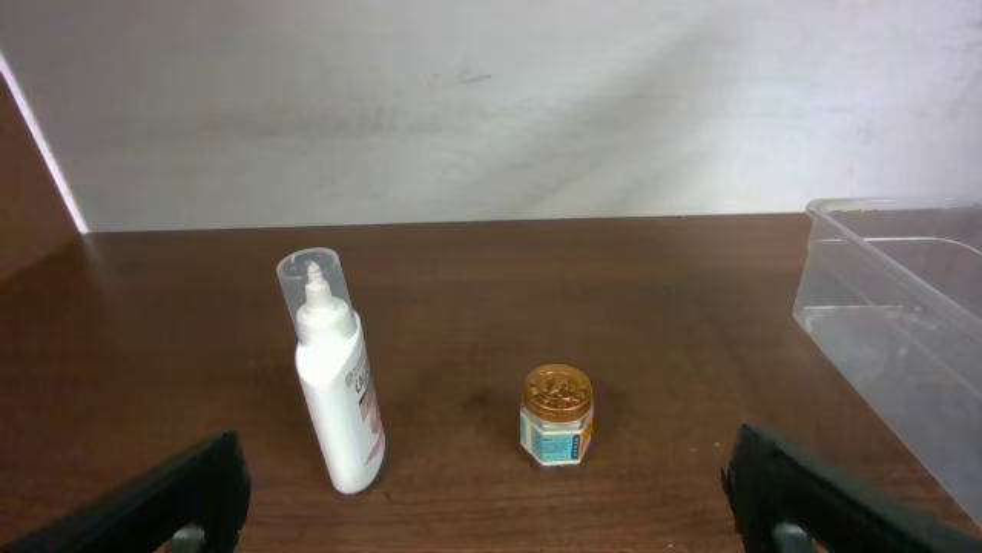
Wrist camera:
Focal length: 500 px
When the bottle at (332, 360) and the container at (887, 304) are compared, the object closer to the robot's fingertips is the bottle.
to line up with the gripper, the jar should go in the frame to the left.
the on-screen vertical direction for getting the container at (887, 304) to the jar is down
